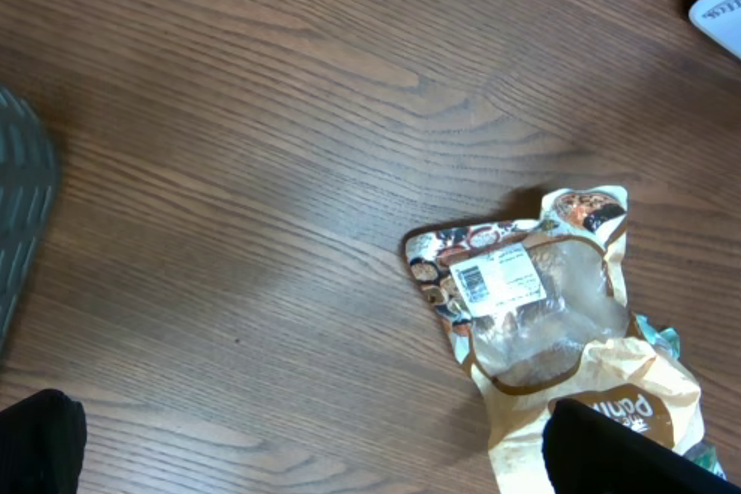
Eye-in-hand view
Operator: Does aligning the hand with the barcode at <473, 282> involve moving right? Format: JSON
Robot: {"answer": true}
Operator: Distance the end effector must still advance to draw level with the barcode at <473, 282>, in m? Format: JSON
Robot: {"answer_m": 0.208}
